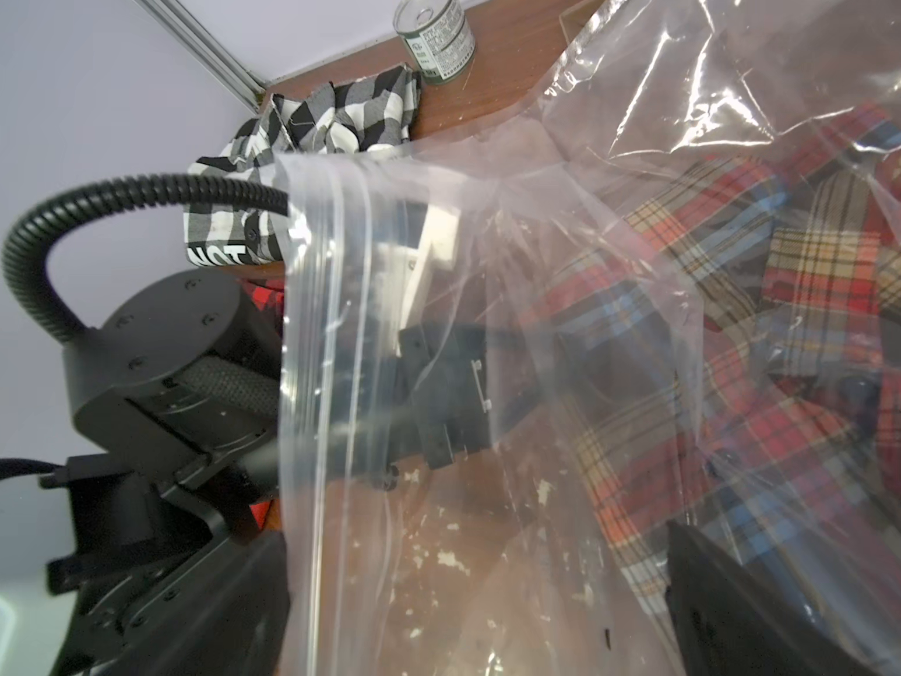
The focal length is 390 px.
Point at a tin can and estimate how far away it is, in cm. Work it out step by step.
Position in the image: (429, 18)
Endpoints: (407, 47), (464, 13)
Apparent span = √((464 - 407)² + (47 - 13)²) = 66 px
Real span ≈ 7.7 cm
Distance = focal length · real span / apparent span = 390 · 7.7 / 66 = 45.5 cm
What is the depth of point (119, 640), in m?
0.171
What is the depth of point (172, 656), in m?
0.066
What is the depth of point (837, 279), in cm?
21.5
